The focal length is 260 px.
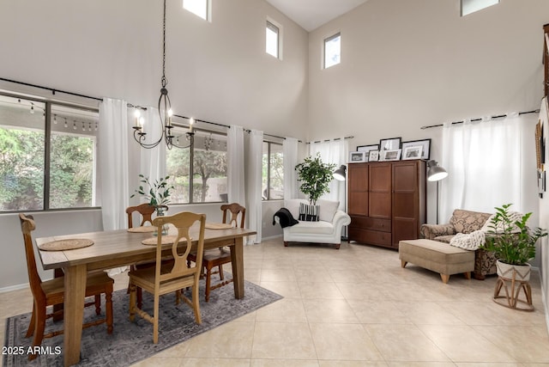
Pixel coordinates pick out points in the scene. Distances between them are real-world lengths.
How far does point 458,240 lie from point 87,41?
18.4 feet

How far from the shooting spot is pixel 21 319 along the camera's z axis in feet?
7.69

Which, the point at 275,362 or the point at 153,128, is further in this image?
the point at 153,128

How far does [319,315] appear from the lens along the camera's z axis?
248 centimetres

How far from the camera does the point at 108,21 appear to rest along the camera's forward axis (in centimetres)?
365

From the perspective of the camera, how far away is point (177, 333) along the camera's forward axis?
216 cm

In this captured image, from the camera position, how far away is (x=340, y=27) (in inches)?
248

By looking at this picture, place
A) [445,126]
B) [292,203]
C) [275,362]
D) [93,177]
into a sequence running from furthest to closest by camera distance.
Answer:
[292,203] > [445,126] > [93,177] > [275,362]

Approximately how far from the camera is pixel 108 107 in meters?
3.56

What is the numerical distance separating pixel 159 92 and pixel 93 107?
962mm

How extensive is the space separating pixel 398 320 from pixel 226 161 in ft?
12.7

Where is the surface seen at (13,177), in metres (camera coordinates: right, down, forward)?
(-3.06, -0.07, 3.08)

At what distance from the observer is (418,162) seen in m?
4.59

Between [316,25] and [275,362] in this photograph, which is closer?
[275,362]

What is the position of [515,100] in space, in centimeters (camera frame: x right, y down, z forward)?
(366, -126, 400)

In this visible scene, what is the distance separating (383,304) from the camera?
272cm

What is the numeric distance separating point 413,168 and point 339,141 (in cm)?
192

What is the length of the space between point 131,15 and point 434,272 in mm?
5736

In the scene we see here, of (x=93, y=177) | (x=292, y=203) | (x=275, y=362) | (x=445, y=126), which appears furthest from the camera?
(x=292, y=203)

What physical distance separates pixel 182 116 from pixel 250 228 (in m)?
2.53

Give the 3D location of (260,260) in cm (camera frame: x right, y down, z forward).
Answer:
(-23, 125, 425)

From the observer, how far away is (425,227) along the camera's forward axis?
4188 mm

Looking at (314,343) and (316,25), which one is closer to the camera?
(314,343)
